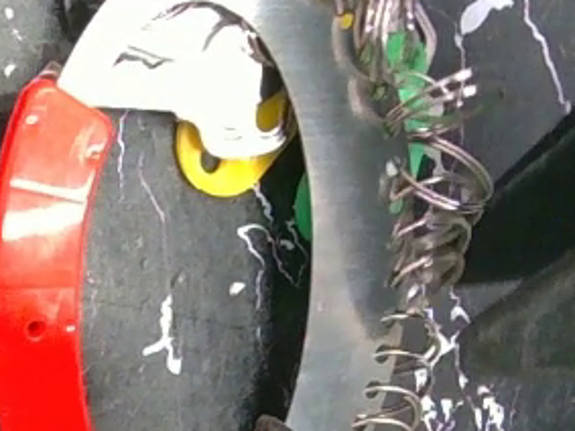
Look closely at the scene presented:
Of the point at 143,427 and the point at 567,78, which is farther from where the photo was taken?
the point at 567,78

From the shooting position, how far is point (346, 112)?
0.18 meters

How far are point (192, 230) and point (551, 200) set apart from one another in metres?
0.08

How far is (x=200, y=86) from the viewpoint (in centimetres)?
16.6

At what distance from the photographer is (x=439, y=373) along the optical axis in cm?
23.2

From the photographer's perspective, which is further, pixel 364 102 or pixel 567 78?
pixel 567 78

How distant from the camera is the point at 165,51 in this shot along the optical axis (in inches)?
6.32

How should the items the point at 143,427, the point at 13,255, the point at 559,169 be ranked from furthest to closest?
the point at 559,169 → the point at 143,427 → the point at 13,255

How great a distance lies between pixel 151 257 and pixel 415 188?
0.06m

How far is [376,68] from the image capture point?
0.19m

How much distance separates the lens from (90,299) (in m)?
0.16

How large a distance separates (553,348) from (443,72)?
0.233 feet

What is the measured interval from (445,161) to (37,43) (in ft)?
0.33

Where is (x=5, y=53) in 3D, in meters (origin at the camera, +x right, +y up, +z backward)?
(-0.048, 0.028, -0.147)

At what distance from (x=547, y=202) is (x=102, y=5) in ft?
0.34

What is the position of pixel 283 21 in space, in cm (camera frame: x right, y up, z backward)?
(-0.2, 3.5, -17.1)

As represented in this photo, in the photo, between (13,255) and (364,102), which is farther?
(364,102)

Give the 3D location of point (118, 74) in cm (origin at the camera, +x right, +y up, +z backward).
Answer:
(-3.0, 2.5, -15.6)

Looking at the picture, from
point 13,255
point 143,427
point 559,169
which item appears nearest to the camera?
point 13,255

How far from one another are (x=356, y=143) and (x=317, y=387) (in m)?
0.05

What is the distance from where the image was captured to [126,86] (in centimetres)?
15.7

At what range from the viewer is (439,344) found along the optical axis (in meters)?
0.23

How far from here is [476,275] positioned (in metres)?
0.21
